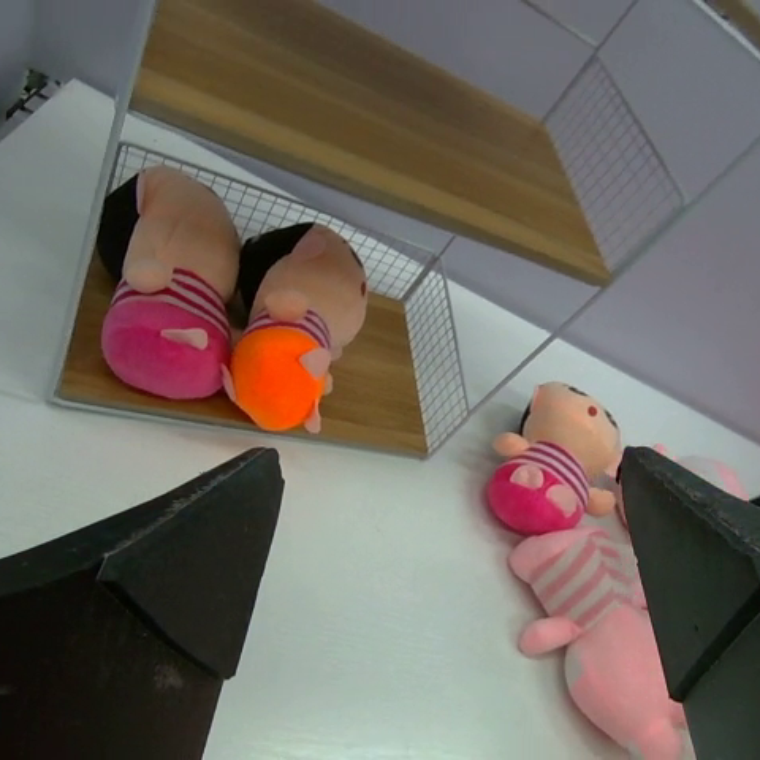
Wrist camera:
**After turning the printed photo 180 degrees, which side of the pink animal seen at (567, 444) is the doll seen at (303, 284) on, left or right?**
Right

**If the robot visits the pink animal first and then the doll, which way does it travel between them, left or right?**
Left

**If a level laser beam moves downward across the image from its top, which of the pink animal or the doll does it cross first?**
The doll

